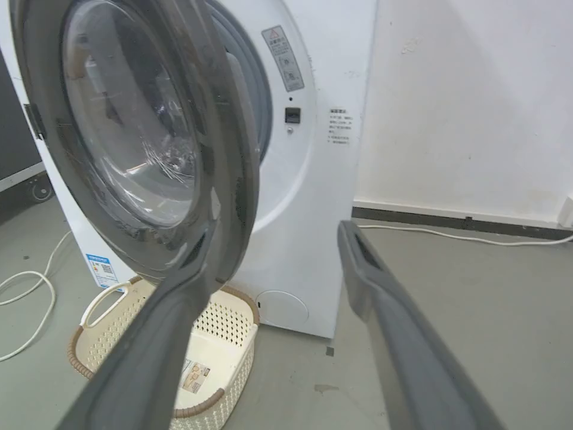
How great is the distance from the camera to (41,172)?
1162mm

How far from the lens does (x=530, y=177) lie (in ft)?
2.895

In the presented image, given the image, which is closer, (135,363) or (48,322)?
(135,363)

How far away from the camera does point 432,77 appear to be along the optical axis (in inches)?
31.79

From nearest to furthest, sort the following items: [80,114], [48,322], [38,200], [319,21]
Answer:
[319,21]
[80,114]
[48,322]
[38,200]

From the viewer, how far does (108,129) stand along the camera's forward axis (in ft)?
1.601

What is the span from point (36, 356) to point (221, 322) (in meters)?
0.422

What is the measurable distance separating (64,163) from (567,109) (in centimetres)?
120.1

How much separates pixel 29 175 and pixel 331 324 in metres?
1.288

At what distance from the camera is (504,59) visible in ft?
2.470

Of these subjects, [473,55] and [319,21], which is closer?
[319,21]

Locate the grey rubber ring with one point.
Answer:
[262, 101]

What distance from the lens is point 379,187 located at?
99.9 centimetres

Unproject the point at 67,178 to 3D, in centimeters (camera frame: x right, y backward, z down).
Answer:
(-40.5, -51.4, -6.7)

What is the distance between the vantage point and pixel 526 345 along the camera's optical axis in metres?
0.642

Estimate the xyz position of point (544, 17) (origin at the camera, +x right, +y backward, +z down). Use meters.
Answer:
(0.626, -0.690, -0.479)

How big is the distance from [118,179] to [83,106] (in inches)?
5.24

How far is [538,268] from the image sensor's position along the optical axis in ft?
2.775
